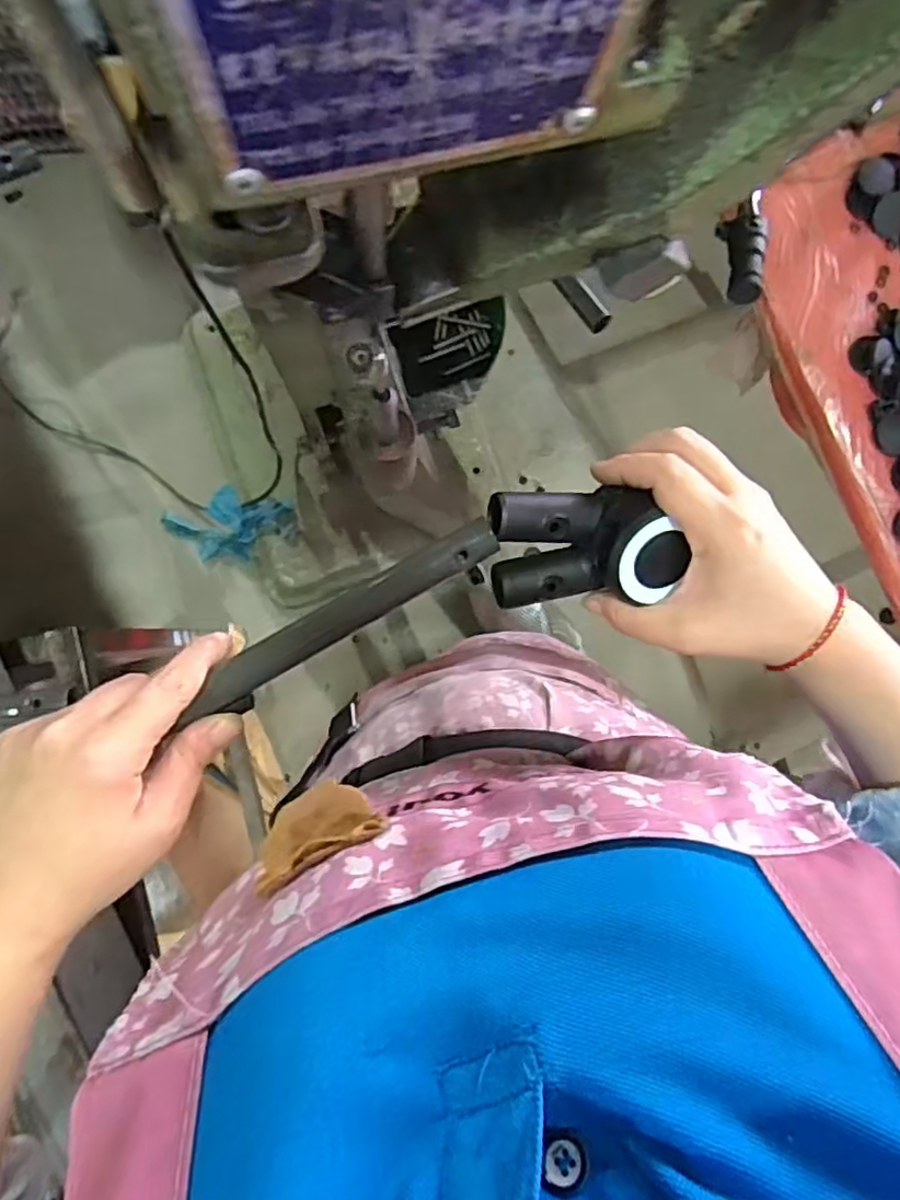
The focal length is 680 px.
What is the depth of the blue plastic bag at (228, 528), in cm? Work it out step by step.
Edge pixels: (161, 522), (296, 516)
Real size ≈ 24.0 cm
Apparent size = √((296 − 161)² + (522 − 516)²) = 135 px
Depth = focal length × real size / apparent size = 680 × 24.0 / 135 = 120.9 cm
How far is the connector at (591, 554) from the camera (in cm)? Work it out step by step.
Edge pixels: (491, 569), (689, 565)
Real size ≈ 9.6 cm
Apparent size = √((689 − 491)² + (569 − 565)²) = 198 px
Depth = focal length × real size / apparent size = 680 × 9.6 / 198 = 33.0 cm
